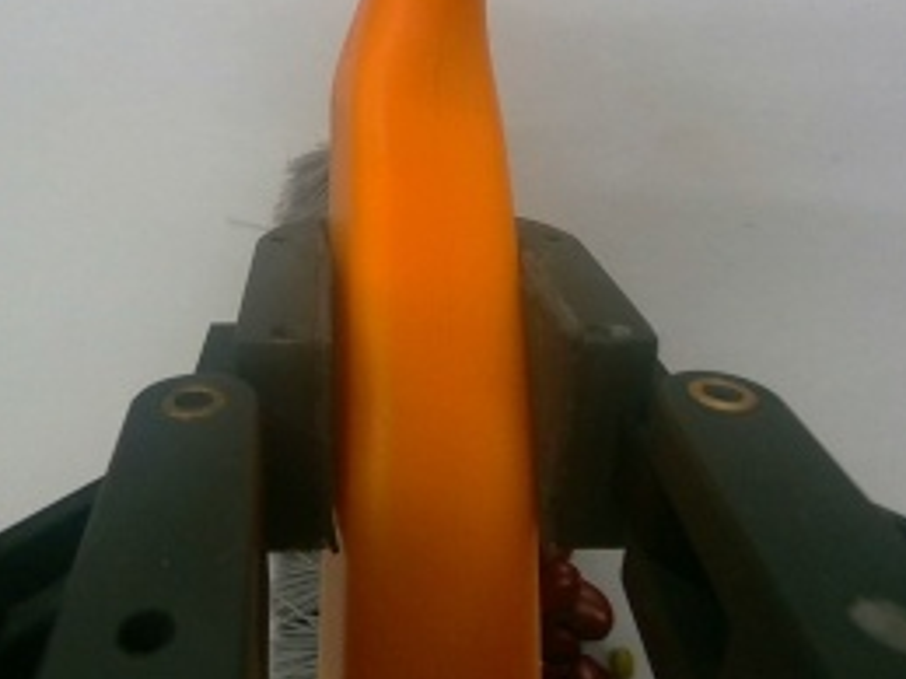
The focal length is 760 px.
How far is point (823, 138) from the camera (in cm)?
15.0
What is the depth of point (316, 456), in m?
0.079
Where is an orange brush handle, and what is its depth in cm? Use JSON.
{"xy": [432, 596], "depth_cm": 8.0}
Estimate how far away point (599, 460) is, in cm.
8.0
